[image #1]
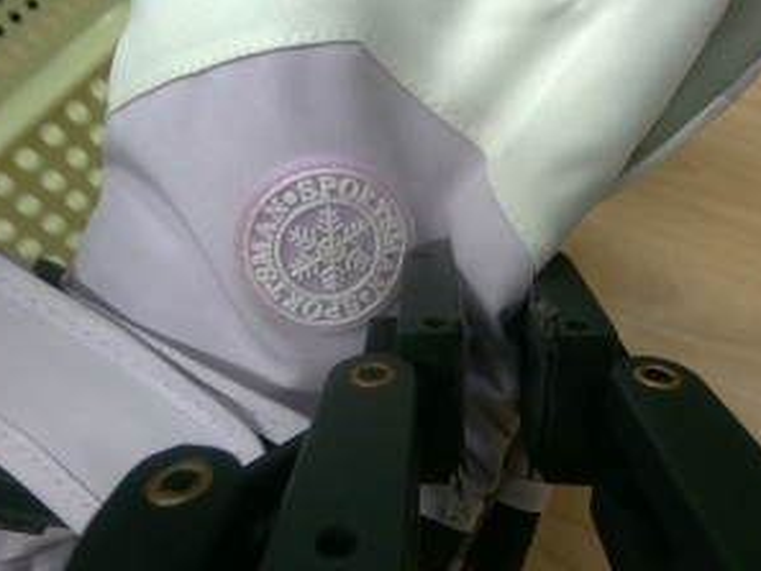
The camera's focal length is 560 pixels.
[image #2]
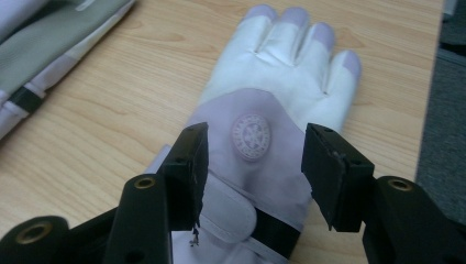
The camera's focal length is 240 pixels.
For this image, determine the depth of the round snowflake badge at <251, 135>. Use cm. 13.8
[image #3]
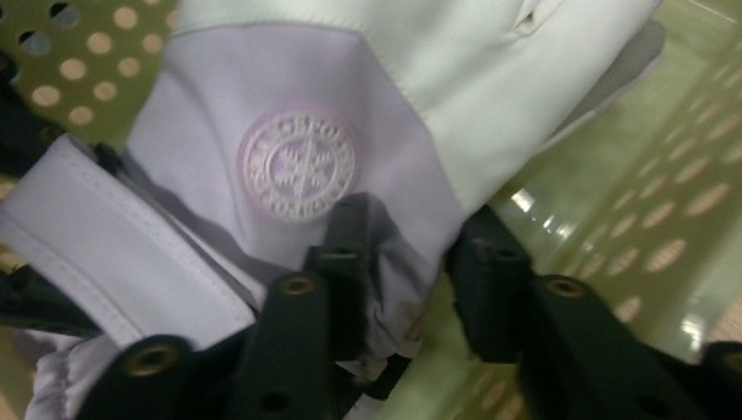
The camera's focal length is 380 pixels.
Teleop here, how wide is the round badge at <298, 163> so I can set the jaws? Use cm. 2.5
